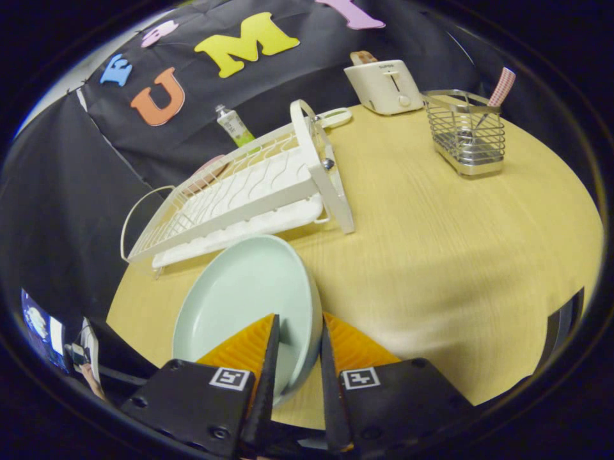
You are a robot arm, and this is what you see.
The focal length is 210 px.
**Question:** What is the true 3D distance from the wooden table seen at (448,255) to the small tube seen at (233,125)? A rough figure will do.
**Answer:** about 60 centimetres

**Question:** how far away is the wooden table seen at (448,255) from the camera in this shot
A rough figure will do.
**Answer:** about 15 centimetres

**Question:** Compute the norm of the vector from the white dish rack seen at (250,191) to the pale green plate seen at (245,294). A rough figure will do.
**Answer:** about 24 centimetres

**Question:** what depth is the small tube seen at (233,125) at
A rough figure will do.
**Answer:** about 48 centimetres

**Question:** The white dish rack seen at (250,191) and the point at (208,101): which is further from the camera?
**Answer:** the point at (208,101)

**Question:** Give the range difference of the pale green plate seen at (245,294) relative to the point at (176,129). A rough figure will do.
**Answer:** about -48 centimetres

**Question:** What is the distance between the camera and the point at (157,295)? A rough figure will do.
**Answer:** about 31 centimetres

